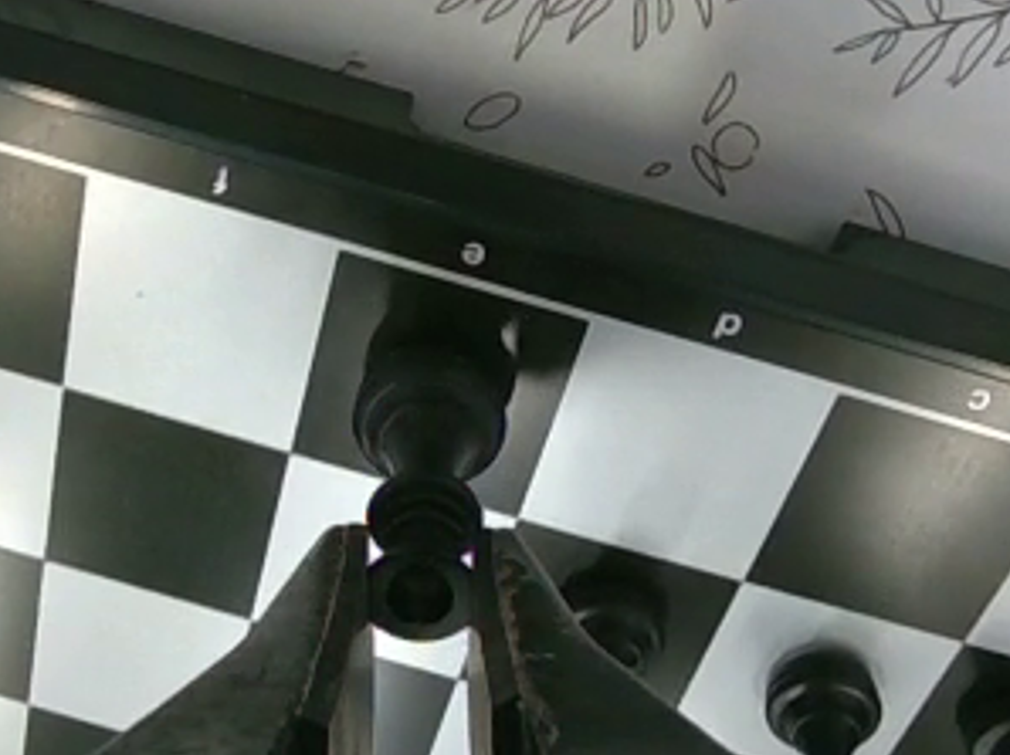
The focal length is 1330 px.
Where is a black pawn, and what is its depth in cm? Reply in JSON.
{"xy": [818, 702], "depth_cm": 18.0}
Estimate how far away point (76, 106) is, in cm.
15.4
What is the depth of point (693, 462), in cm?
16.9
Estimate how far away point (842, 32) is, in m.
0.15
